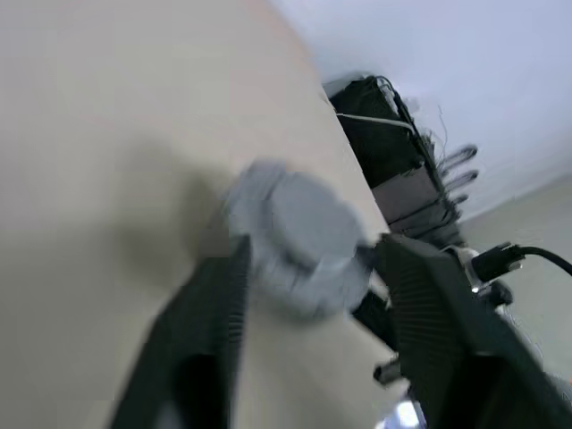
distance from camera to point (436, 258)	8 centimetres
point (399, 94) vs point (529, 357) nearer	point (529, 357)
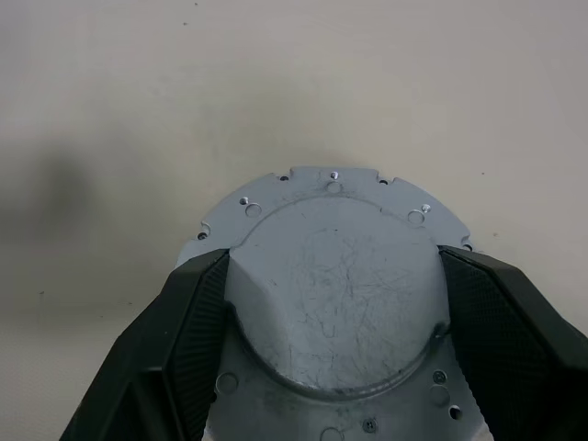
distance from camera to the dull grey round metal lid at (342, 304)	9 centimetres
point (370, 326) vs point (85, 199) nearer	point (370, 326)
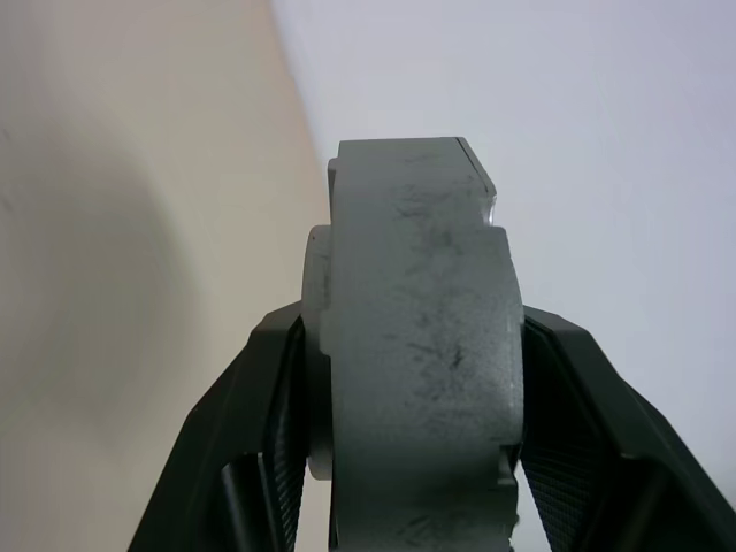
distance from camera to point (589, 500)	6 centimetres
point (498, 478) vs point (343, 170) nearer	point (498, 478)
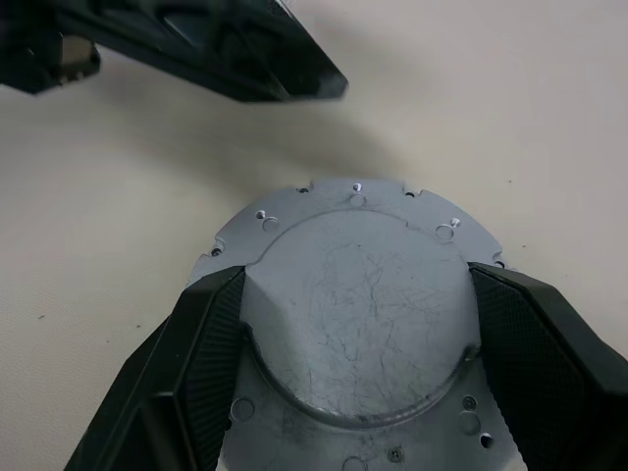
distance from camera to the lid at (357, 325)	9 centimetres
